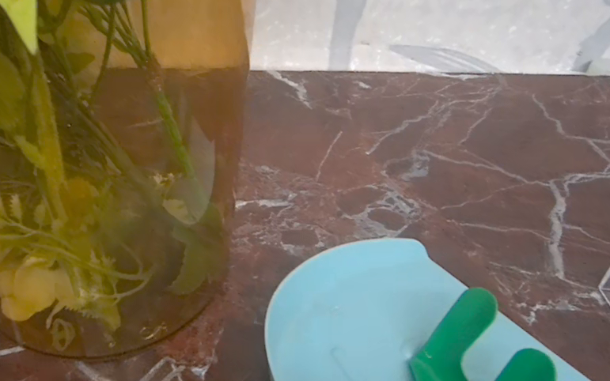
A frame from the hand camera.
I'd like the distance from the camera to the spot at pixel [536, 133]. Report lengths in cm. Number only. 42.1
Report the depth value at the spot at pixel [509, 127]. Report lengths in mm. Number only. 426
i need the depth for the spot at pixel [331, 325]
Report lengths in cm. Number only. 26.6
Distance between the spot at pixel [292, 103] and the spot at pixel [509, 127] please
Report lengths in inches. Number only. 5.9
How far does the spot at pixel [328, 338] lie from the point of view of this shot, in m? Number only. 0.260
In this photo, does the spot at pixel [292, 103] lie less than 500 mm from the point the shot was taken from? yes
